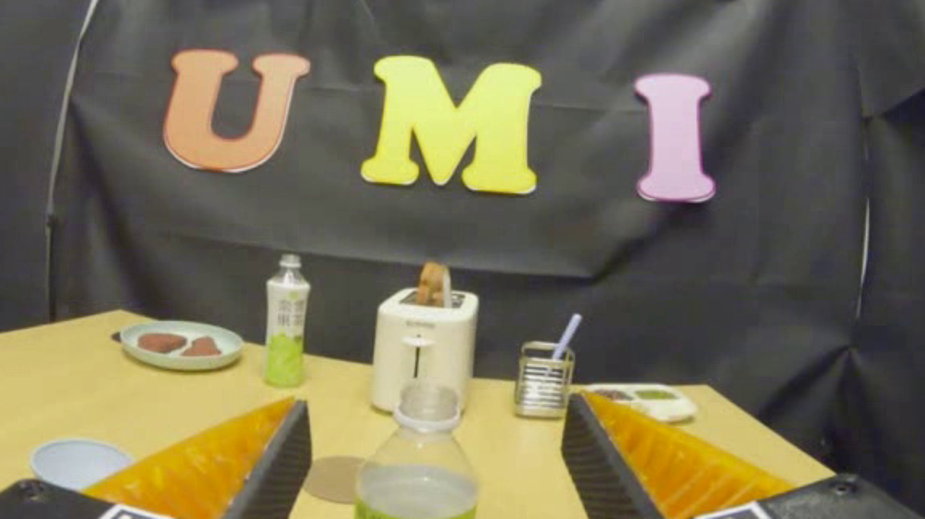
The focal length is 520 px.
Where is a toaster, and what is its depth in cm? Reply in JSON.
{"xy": [424, 347], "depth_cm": 59.5}
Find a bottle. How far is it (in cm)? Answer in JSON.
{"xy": [414, 510], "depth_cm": 18.7}
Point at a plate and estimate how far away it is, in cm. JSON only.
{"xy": [181, 345], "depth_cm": 69.1}
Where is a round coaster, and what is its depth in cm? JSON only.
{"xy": [333, 479], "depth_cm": 40.0}
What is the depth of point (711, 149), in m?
0.87
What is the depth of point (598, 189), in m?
0.89
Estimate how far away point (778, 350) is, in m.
0.78
